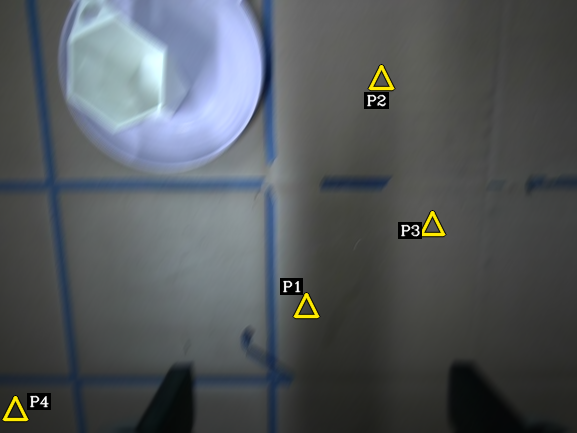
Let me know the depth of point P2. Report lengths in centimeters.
43.1 cm.
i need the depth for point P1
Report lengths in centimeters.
48.6 cm.
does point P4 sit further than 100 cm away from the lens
Nope.
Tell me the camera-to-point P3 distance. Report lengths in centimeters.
46.4 cm.
